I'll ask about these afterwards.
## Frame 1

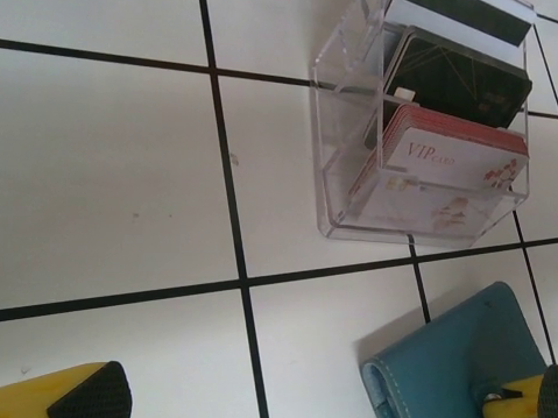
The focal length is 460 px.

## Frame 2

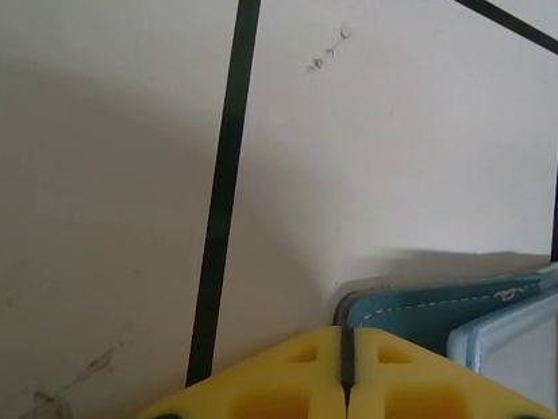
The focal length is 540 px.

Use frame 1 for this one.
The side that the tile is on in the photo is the left.
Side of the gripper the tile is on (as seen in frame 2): right
